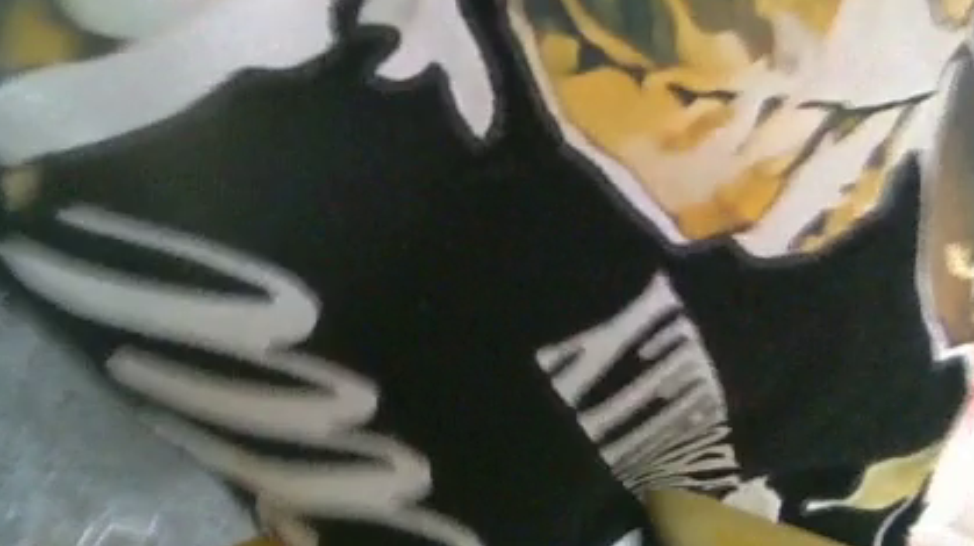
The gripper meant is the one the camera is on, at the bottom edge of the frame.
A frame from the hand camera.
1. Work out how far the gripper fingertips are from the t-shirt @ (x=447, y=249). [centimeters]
4.7 centimeters
